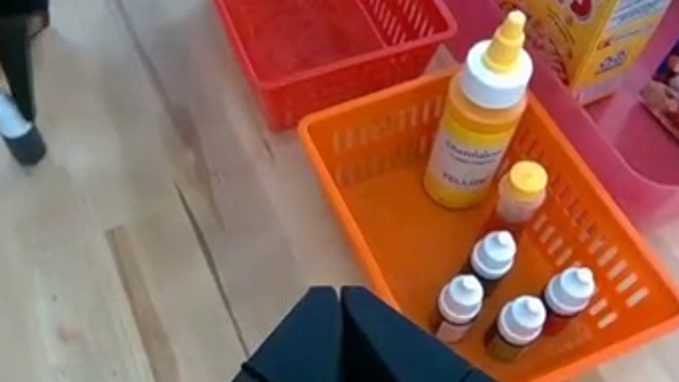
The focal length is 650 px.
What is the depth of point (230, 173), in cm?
36.3
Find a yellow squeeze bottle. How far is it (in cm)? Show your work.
Position in the image: (473, 117)
Edge pixels: (444, 99), (518, 118)
Size in pixels = √((518 − 444)² + (118 − 99)²) = 76 px
True size ≈ 3.2 cm
Distance = focal length × true size ÷ size in pixels = 650 × 3.2 ÷ 76 = 27.4 cm
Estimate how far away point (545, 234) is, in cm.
32.5
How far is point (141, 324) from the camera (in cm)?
32.1
